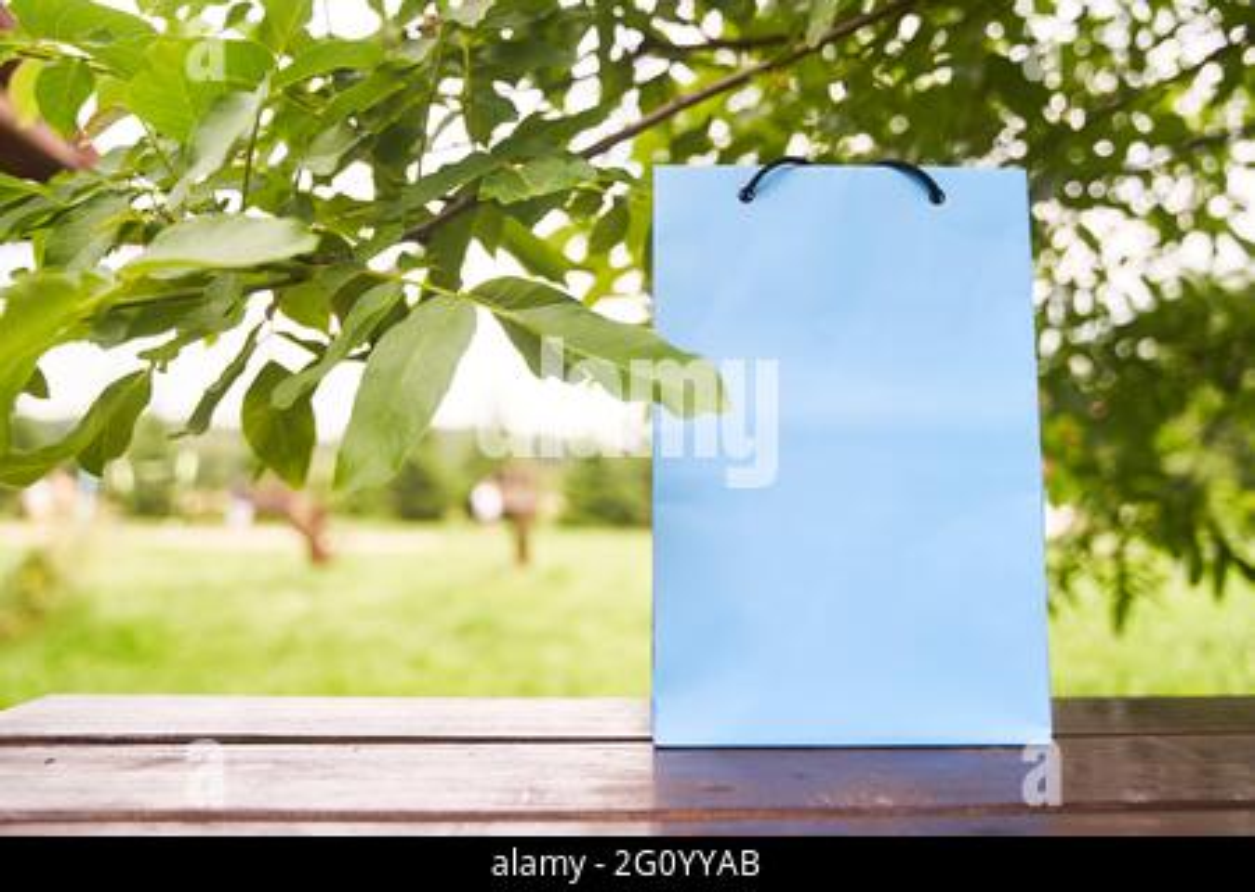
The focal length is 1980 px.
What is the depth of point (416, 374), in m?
0.934
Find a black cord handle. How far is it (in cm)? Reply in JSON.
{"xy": [885, 163], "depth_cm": 114.1}
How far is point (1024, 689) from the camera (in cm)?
111.8
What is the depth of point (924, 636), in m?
1.119
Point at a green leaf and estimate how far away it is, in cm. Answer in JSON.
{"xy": [606, 347], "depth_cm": 94.3}
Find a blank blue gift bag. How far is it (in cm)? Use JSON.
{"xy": [849, 461], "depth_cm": 112.4}
